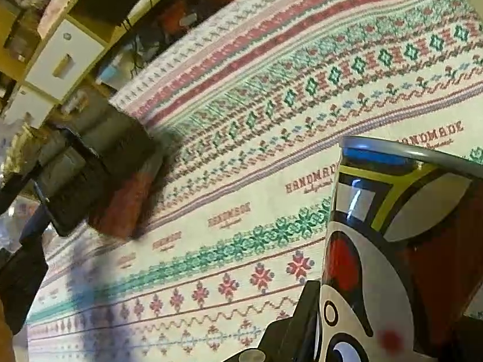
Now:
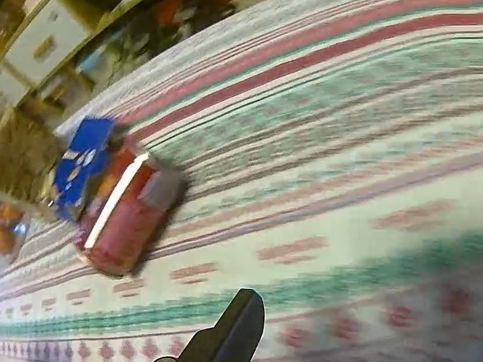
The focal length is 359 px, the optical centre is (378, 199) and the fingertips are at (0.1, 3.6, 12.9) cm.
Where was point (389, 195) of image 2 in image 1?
[298, 164]
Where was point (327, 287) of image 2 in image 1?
[252, 244]
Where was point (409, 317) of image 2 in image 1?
[306, 266]
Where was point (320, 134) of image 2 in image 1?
[253, 118]
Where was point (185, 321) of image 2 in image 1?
[160, 281]
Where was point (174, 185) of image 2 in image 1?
[154, 172]
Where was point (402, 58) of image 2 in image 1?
[320, 42]
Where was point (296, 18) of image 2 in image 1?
[248, 17]
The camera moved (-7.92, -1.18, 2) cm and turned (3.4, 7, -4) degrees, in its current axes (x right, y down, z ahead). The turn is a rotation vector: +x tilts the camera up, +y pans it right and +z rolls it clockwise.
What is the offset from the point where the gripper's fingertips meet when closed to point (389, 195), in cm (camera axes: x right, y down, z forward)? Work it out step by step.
Match in image 1: (298, 164)
Lens distortion: small
With the camera's turn undone = (298, 164) rotated by (-3.4, -7, 4) degrees = (253, 177)
Disparity in x = 253 - 389 = -136 px
Pixels from centre = 253 - 378 = -125 px
Depth = (focal length * move right - pixels from centre * move ahead) / disparity = (359 * (-7.92) - (-125) * 2) / (-136) = (-2843.28 - (-250)) / (-136) = -2593.28 / (-136) = 19.1 cm
Right of the camera = (x - centre x) * depth / focal length = (389 - 378) * 19.1 / 359 = 0.6 cm
Down from the camera = (y - centre y) * depth / focal length = (195 - 199) * 19.1 / 359 = -0.2 cm
Offset = (right, down, depth) - fingertips = (0.6, -0.2, 19.1) - (0.1, 3.6, 12.9) = (0.5, -3.8, 6.2) cm
Between the fingers? no
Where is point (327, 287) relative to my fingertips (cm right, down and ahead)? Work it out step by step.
Match in image 1: (252, 244)
Lens distortion: small
With the camera's turn undone = (252, 244) rotated by (-3.4, -7, 4) degrees = (195, 258)
Disparity in x = 195 - 327 = -132 px
Pixels from centre = 195 - 378 = -183 px
Depth = (focal length * move right - pixels from centre * move ahead) / disparity = (359 * (-7.92) - (-183) * 2) / (-132) = (-2843.28 - (-366)) / (-132) = -2477.28 / (-132) = 18.8 cm
Right of the camera = (x - centre x) * depth / focal length = (327 - 378) * 18.8 / 359 = -2.7 cm
Down from the camera = (y - centre y) * depth / focal length = (287 - 199) * 18.8 / 359 = 4.6 cm
Offset = (right, down, depth) - fingertips = (-2.7, 4.6, 18.8) - (0.1, 3.6, 12.9) = (-2.8, 1.0, 5.9) cm
Between the fingers? no
